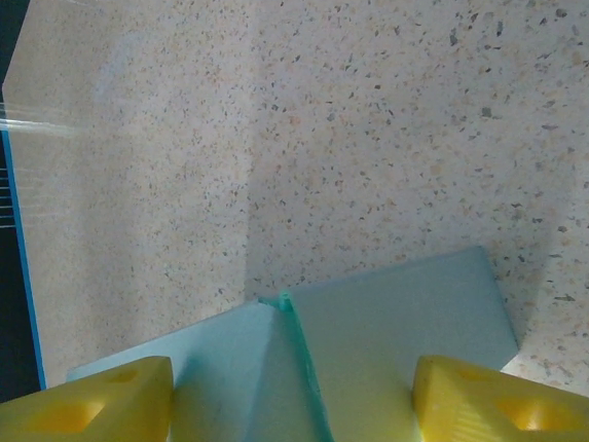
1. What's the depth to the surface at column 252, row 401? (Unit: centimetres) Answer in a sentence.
Seen from the camera, the surface at column 252, row 401 lies at a depth of 7.1 centimetres.
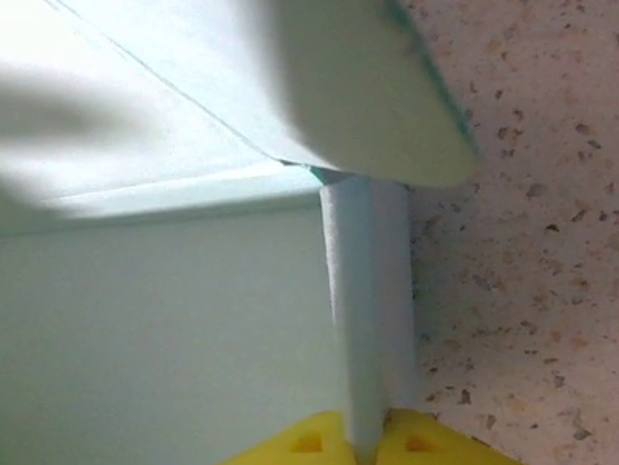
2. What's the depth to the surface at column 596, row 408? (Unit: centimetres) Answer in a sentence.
Seen from the camera, the surface at column 596, row 408 lies at a depth of 11.7 centimetres.
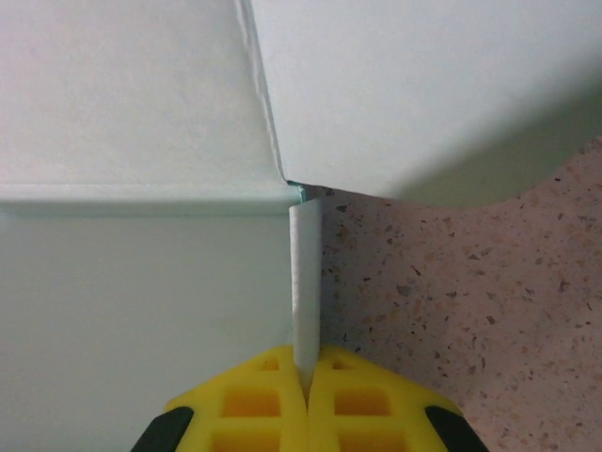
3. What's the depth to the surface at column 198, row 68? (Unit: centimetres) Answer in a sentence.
Seen from the camera, the surface at column 198, row 68 lies at a depth of 11.9 centimetres.
